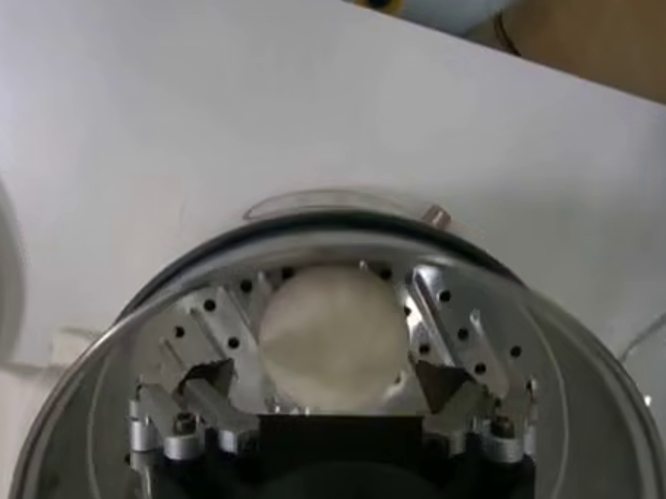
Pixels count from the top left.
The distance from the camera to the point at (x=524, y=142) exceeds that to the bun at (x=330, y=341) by 19 cm.
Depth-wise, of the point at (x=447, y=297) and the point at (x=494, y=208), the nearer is the point at (x=447, y=297).
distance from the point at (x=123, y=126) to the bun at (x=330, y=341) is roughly 26 cm
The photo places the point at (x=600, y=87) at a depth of 40 cm.
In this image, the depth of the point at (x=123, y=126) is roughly 37 cm.
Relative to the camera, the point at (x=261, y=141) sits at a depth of 38 cm.
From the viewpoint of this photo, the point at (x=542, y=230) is 42 cm away.
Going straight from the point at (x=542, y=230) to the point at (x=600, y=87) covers 12 cm.
